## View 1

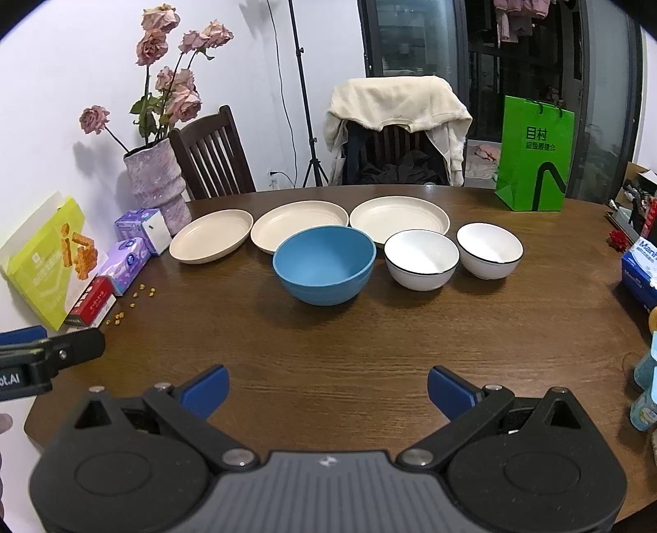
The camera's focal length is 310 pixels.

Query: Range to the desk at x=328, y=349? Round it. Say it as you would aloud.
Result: Sixteen inches
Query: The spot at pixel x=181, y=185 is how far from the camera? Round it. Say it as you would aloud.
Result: Twenty-six inches
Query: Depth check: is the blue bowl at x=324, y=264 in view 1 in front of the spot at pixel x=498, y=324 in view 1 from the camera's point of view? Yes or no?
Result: No
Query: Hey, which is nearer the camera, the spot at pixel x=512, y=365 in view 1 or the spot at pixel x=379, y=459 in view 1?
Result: The spot at pixel x=379, y=459 in view 1
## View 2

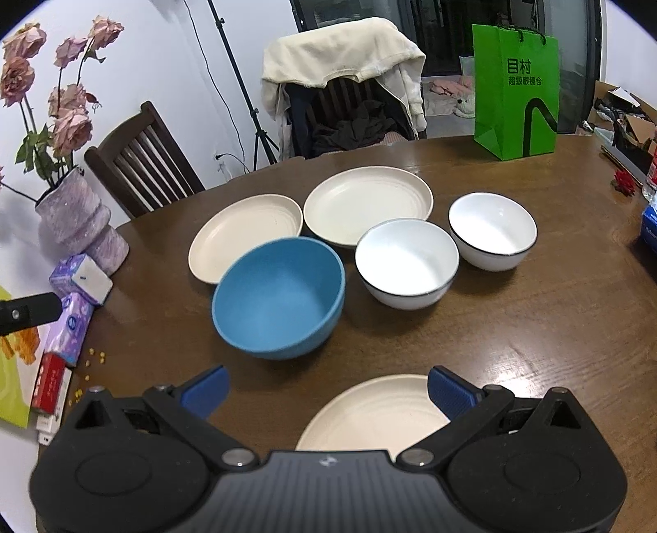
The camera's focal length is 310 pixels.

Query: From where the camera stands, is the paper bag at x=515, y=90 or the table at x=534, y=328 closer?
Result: The table
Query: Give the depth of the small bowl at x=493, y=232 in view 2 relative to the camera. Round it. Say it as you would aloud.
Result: Fourteen inches
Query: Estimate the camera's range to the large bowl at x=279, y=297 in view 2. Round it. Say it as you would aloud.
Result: Fifteen inches
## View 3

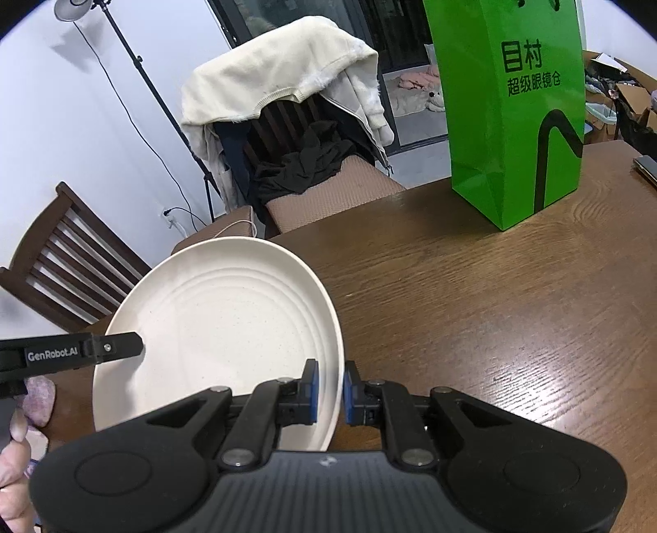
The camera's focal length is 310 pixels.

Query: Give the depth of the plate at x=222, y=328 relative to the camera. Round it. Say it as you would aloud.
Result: Seven inches
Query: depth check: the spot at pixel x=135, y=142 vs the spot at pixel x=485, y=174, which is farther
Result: The spot at pixel x=135, y=142
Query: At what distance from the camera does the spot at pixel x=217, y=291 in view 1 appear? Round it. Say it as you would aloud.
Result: Twenty inches
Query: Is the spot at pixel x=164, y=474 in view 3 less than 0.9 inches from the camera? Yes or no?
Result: No
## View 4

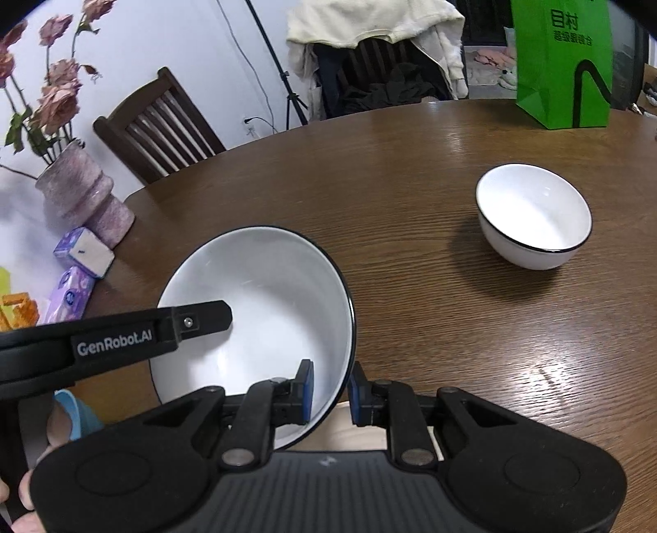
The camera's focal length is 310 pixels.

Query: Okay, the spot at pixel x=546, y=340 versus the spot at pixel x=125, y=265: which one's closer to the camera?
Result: The spot at pixel x=546, y=340
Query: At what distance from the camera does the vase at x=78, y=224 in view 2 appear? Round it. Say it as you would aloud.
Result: Seventeen inches
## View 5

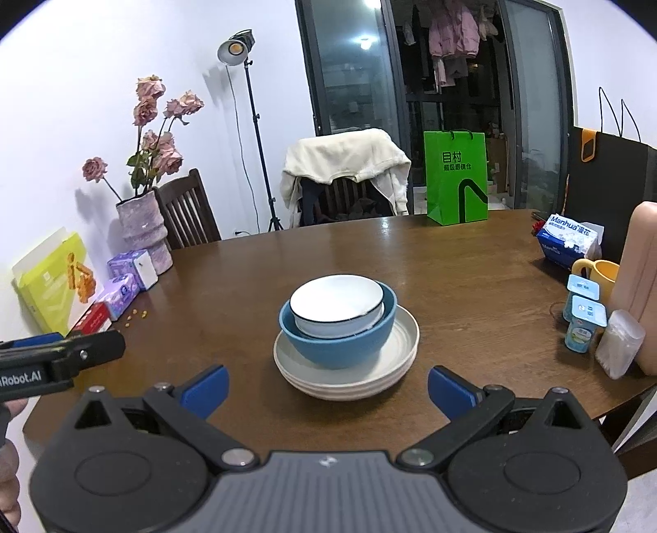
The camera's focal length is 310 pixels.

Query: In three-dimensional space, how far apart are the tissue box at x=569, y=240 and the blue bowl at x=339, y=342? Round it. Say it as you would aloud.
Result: Twenty-one inches
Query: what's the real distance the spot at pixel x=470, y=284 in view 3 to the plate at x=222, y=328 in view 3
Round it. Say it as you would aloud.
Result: Nine inches
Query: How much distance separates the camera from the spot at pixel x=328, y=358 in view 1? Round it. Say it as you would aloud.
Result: Fifteen inches
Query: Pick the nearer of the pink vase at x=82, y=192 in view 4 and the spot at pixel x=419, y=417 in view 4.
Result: The spot at pixel x=419, y=417 in view 4
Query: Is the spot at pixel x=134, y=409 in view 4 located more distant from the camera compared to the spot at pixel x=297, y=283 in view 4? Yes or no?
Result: Yes
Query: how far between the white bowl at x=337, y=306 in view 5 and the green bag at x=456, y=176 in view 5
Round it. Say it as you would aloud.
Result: Twenty-five inches
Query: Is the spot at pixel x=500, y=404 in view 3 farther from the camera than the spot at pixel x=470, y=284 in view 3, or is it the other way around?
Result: The spot at pixel x=470, y=284 in view 3
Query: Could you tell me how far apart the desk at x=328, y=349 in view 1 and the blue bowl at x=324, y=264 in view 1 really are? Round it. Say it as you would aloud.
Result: Six inches
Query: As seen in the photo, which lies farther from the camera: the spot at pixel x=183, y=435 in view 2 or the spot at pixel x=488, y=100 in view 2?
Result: The spot at pixel x=488, y=100 in view 2
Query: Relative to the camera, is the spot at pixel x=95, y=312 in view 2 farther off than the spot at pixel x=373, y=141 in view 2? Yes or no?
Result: No
